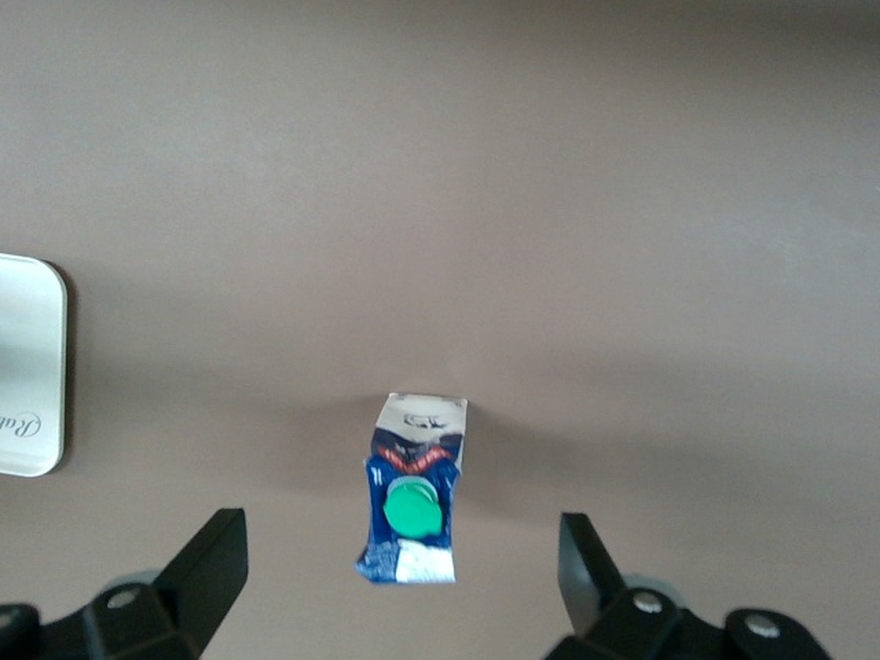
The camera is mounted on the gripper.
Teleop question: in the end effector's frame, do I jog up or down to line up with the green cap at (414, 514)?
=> down
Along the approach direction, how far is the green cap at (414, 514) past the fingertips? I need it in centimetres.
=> 18 centimeters
